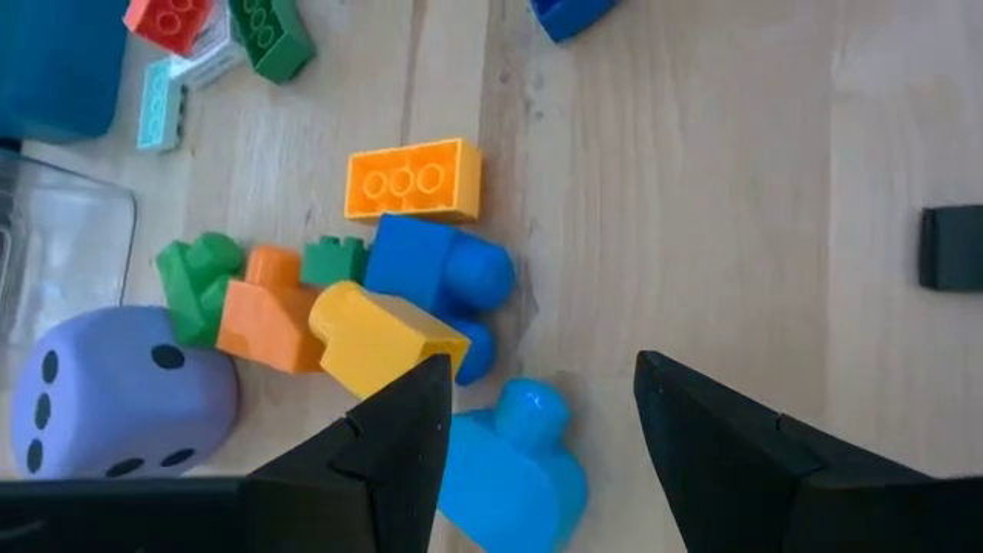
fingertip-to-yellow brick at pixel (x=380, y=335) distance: 0.086 m
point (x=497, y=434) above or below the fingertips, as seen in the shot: below
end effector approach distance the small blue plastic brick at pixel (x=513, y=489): 0.046 m
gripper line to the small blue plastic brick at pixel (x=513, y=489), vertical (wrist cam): down by 0.076 m
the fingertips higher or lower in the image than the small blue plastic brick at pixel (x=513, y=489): higher
